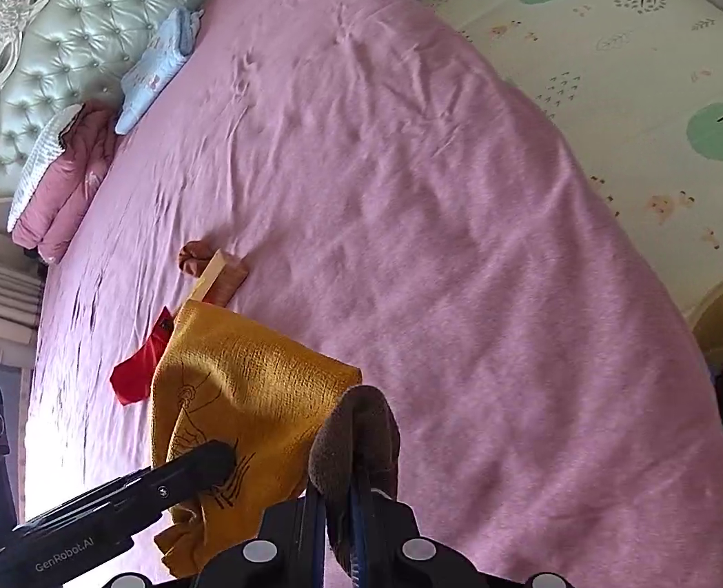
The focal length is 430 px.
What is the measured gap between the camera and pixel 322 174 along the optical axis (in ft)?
1.57

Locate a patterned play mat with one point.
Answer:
[680,72]

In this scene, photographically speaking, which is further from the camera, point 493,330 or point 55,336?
point 55,336

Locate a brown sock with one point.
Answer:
(360,431)

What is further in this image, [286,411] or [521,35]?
[521,35]

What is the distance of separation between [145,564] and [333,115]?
2.245ft

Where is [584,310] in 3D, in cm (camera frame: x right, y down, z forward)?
(15.2, 0.6, 26.1)

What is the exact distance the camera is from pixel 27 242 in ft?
4.91

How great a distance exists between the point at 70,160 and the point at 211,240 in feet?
3.95

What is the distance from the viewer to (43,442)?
1.06 metres

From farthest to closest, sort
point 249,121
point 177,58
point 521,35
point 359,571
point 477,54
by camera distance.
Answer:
point 177,58 → point 521,35 → point 249,121 → point 477,54 → point 359,571

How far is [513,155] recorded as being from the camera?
338mm

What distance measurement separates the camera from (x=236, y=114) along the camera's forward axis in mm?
710

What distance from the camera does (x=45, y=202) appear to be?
4.495 feet

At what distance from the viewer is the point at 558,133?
1.114ft

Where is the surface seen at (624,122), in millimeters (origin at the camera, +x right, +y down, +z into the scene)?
(602, -419, 781)

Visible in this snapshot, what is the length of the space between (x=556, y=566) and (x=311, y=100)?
1.936ft

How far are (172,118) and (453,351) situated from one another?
3.504 feet

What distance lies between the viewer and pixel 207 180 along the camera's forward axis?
0.68m
